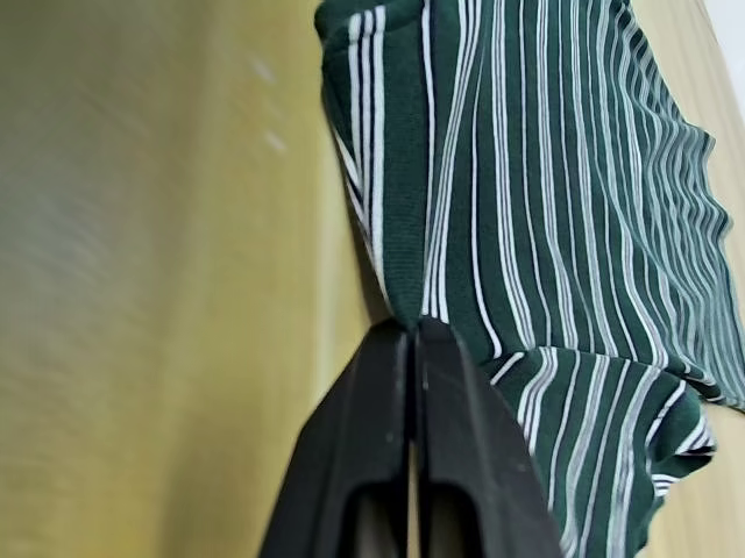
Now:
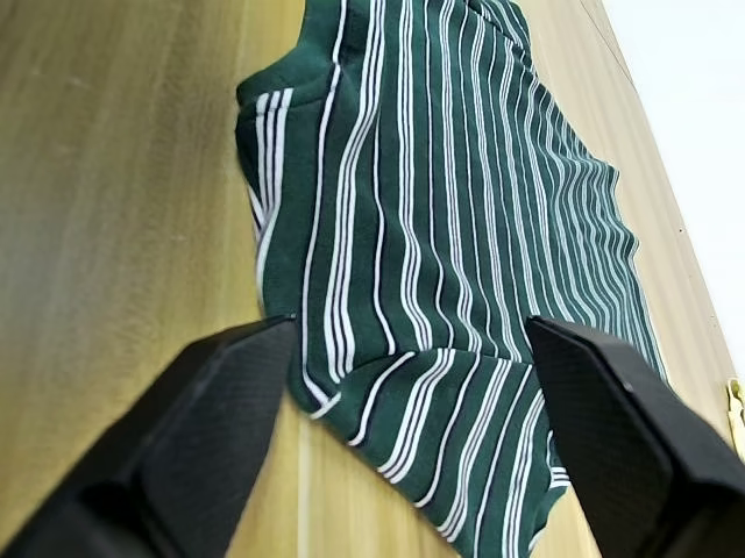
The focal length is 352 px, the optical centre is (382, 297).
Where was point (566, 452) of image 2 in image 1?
on the gripper
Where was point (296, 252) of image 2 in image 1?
moved
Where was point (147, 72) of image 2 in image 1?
out of view
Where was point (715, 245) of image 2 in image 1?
out of view
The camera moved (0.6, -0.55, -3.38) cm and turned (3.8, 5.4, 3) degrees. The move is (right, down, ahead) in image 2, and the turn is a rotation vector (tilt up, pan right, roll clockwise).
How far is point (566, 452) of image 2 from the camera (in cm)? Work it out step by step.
Same point in image 1: it moves with the camera, so can't triangulate
Depth ≈ 7.7 cm
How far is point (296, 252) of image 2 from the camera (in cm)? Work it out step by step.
Same point in image 1: it moved, so can't triangulate
Depth ≈ 12.2 cm
